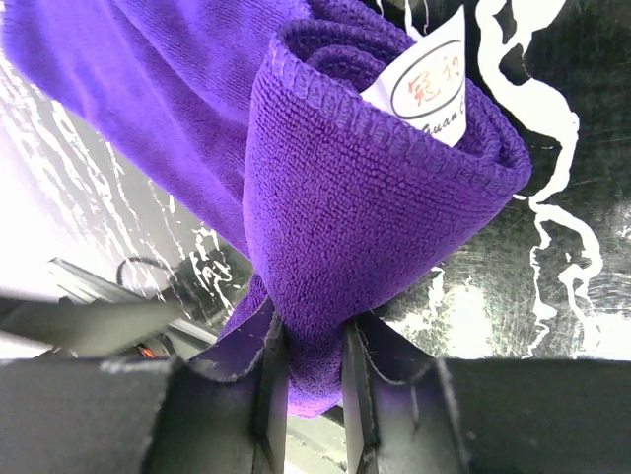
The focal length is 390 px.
(1) how far left or right do the fingers have to go to be in line with the white label
Give it in m. Tell me briefly.
Solution: 0.027 m right, roughly.
(2) How much do the fingers need to go left or right to get in line with the plain deep purple cloth towel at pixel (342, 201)? Give it in m. Tell me briefly.
Solution: 0.007 m right, approximately.
(3) How far should the end effector advance along its axis to be level with the white label? Give it in m. Tell me briefly.
Solution: 0.011 m or so.
